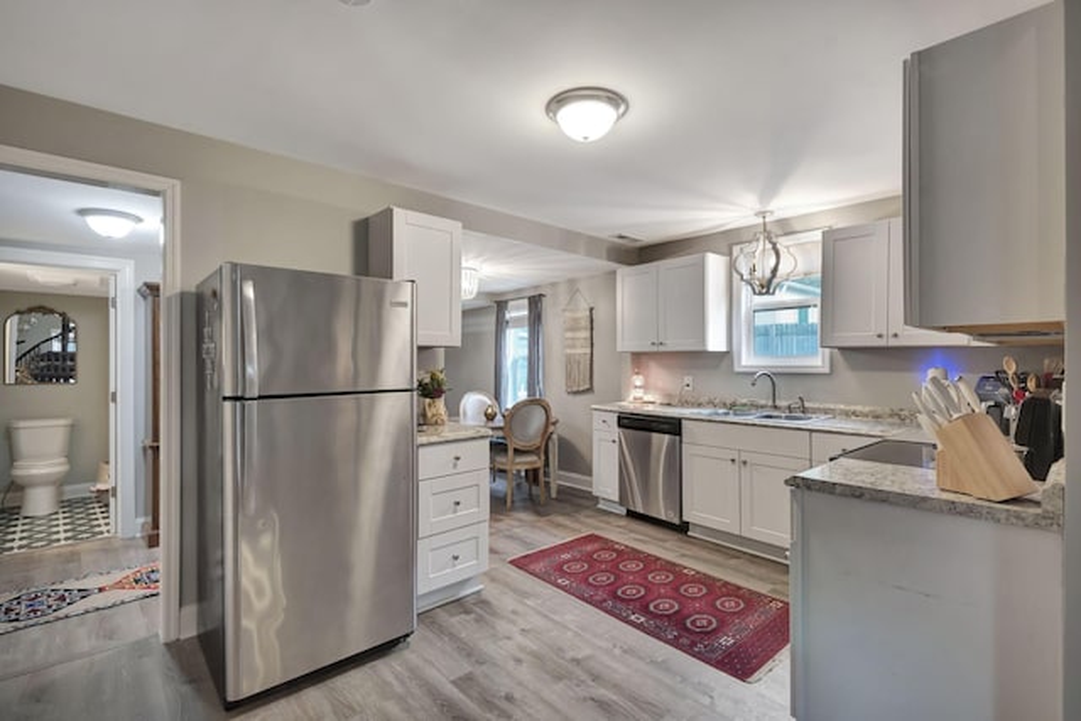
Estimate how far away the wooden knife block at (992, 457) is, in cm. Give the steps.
Edges: (936, 482), (1035, 482)
Physical size ~ 24.8 cm
Apparent size = 1035 - 936 = 99 px
Focal length ~ 510 px
Depth = focal length * physical size / apparent size = 510 * 24.8 / 99 = 127.8 cm
